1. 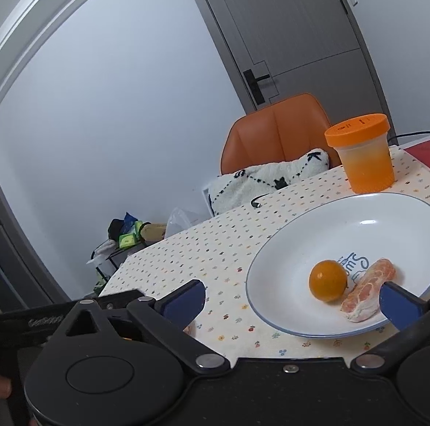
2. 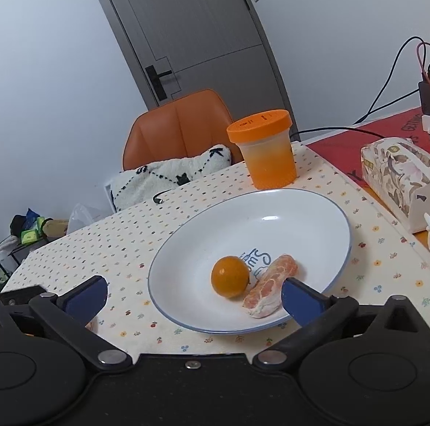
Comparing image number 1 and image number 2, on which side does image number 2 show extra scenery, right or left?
Right
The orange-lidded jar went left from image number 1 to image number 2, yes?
Yes
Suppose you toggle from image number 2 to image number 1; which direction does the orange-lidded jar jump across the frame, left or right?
Right
